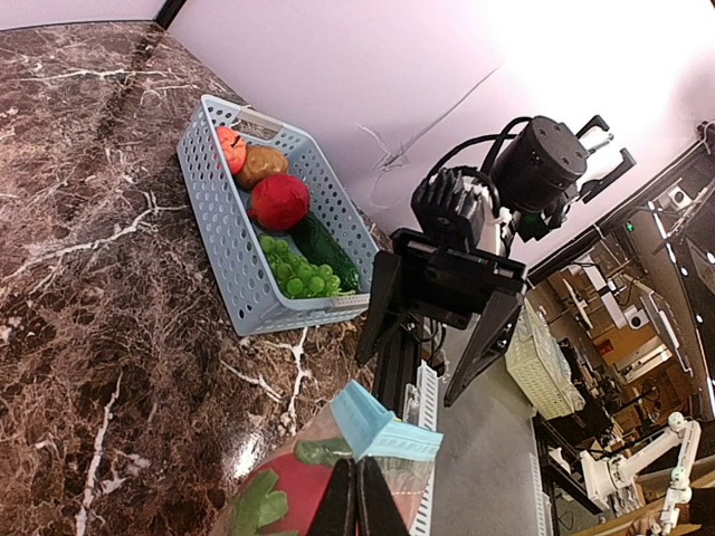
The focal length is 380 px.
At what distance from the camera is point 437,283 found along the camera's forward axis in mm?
267

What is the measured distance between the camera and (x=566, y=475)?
0.688 m

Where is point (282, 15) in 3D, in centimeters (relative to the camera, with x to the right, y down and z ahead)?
(-13.2, -51.0, 64.6)

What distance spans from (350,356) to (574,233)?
61.5 cm

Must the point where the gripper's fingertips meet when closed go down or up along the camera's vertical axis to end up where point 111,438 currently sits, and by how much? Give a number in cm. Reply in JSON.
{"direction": "down", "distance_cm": 6.5}

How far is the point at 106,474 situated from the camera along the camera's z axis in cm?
19.9

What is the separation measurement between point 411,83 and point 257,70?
319 mm

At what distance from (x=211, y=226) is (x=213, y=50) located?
1.822 feet

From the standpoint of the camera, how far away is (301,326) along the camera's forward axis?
0.428 meters

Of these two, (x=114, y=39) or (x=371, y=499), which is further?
(x=114, y=39)

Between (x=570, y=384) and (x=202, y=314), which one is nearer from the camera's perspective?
(x=202, y=314)

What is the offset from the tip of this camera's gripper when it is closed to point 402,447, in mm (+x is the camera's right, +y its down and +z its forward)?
(15, 3, 20)

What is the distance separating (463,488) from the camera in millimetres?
459

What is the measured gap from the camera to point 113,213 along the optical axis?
326 millimetres

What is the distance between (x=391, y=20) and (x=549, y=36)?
1.007 feet

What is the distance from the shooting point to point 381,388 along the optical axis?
1.550ft

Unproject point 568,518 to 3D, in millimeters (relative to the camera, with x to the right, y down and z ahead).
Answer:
(500, 565, 641)

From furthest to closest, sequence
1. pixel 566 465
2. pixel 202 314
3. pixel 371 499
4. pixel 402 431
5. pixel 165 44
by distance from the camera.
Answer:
pixel 566 465, pixel 165 44, pixel 202 314, pixel 402 431, pixel 371 499

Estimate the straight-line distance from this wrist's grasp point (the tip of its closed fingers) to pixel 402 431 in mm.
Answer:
24

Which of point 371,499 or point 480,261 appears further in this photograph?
point 480,261

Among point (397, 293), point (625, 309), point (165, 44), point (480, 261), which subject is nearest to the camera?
point (480, 261)

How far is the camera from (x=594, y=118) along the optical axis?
17.24 inches

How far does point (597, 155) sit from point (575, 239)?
418 millimetres

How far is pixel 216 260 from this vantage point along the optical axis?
37.4 centimetres

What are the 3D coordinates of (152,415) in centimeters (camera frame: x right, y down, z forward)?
(-14.8, 11.1, 25.1)

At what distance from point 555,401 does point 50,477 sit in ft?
3.108

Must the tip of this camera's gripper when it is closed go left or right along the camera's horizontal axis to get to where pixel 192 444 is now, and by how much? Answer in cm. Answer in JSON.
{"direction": "left", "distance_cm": 12.3}
